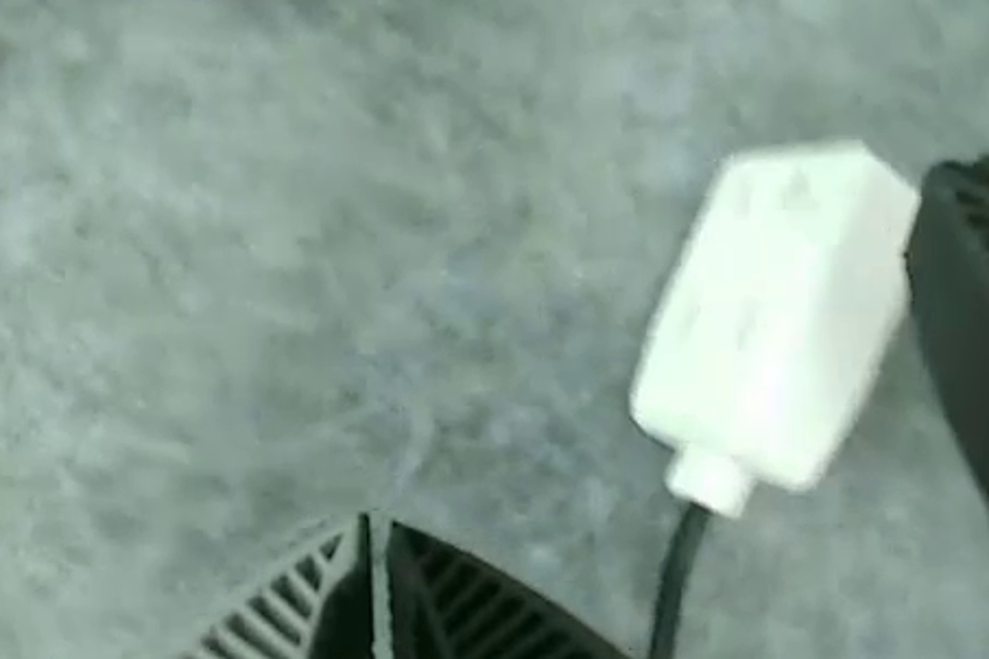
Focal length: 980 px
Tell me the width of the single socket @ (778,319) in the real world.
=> Edge to edge, the single socket @ (778,319) spans 0.037 m.
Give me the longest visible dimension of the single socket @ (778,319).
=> The longest visible dimension of the single socket @ (778,319) is 0.061 m.
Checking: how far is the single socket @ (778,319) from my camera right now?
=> The range from the camera to the single socket @ (778,319) is 0.149 m.
